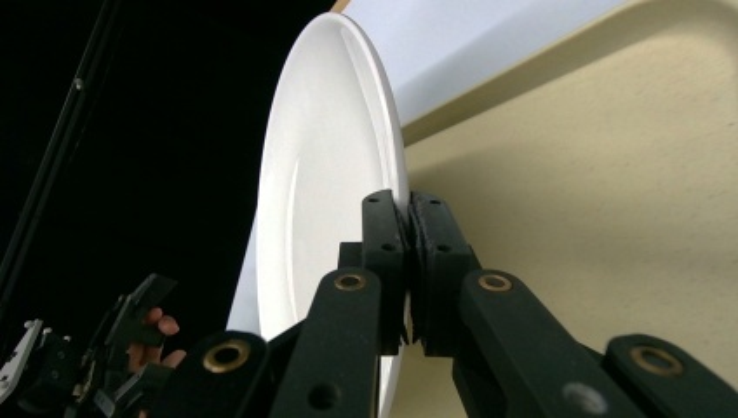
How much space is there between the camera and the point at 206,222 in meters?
1.126

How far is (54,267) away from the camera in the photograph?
94.1 centimetres

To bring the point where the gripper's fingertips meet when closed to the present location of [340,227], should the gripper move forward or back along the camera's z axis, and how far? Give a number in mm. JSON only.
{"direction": "forward", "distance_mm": 81}

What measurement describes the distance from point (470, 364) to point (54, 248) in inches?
46.83

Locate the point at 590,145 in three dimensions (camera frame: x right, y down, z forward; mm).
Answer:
(83, -24, 140)

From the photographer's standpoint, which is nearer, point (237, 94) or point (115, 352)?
point (115, 352)

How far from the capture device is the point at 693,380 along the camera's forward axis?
0.050 metres

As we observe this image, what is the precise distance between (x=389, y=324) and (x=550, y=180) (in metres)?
0.107

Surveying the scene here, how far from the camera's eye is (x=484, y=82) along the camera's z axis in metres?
0.182

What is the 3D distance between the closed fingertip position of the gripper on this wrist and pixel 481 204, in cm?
8.4

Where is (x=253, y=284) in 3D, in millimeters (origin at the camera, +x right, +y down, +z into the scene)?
(-152, 101, 500)

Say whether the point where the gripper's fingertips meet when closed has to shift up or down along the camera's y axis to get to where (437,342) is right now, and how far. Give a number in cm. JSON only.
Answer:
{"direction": "down", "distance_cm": 2.1}

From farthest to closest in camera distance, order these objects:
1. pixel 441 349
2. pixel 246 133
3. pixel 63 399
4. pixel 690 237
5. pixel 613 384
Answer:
pixel 246 133
pixel 63 399
pixel 690 237
pixel 441 349
pixel 613 384

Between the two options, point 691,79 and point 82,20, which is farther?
point 82,20

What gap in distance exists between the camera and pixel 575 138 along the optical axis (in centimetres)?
14.7

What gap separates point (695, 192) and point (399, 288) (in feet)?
0.315

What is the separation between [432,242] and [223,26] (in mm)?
1367

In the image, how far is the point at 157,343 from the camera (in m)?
0.370

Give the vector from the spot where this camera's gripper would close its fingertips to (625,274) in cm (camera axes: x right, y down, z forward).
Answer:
(7.4, 1.4, 0.8)

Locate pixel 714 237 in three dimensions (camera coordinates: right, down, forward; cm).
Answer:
(9.5, 0.8, 10.3)

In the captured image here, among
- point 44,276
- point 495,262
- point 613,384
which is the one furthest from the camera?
point 44,276

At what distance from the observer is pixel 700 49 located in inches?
4.59

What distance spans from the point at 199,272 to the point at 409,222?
1.140 metres

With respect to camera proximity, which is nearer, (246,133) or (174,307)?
(174,307)

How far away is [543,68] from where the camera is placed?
0.525 ft

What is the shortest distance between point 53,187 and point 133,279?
302 mm

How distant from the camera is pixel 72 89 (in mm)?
986
